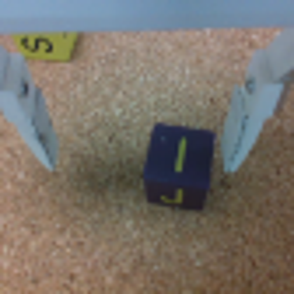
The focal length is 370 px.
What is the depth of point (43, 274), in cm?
20.1
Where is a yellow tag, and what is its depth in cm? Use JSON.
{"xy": [57, 47], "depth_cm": 26.4}
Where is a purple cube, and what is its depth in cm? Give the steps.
Location: (176, 166)
Edges: (149, 162), (208, 171)
Size in the image = √((208 - 149)² + (171 - 162)²) = 60 px
Physical size ≈ 2.9 cm
Distance = focal length × physical size / size in the image = 370 × 2.9 / 60 = 17.9 cm
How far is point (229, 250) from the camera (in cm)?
20.3
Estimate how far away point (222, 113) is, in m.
0.247
